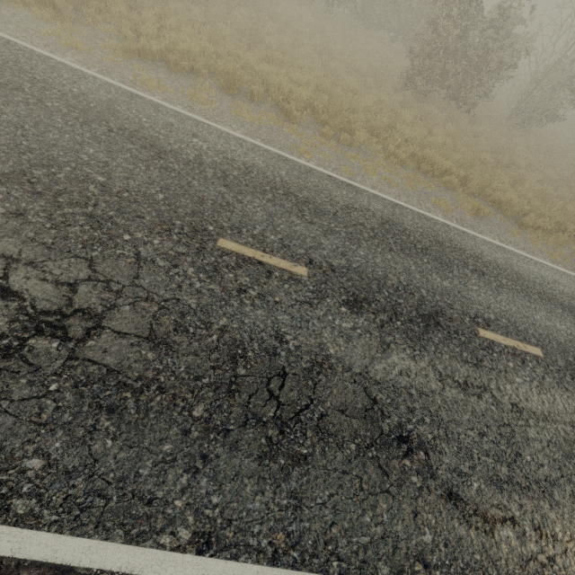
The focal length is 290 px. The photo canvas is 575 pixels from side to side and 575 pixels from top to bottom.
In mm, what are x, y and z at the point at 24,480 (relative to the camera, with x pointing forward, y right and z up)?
(2416, -2208, -1619)

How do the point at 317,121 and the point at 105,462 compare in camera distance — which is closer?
the point at 105,462

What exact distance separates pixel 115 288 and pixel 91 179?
2.05 m

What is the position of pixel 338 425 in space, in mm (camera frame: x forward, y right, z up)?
(3520, 621, -1688)

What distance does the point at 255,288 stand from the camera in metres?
4.23

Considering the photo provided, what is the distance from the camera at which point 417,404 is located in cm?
404

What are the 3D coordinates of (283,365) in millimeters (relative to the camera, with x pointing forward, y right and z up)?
(3705, -52, -1002)

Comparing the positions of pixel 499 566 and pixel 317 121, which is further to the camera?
pixel 317 121

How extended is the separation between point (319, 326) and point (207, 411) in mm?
1888

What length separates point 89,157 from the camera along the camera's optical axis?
15.1ft

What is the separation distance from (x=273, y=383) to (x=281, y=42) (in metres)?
14.9

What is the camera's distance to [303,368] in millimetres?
3768

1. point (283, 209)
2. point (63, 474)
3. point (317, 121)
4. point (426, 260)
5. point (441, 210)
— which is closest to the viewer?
point (63, 474)

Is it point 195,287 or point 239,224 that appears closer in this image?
point 195,287

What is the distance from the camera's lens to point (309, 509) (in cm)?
296

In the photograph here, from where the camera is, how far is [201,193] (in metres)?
5.02

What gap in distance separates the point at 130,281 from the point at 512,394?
6.09 meters

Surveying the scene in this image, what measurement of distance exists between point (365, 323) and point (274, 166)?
4065 millimetres

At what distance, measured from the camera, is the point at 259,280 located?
4332 millimetres

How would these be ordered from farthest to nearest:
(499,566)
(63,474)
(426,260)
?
1. (426,260)
2. (499,566)
3. (63,474)

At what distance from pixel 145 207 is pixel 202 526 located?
161 inches

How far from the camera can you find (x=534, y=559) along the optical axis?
3432 mm

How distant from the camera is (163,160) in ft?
17.0
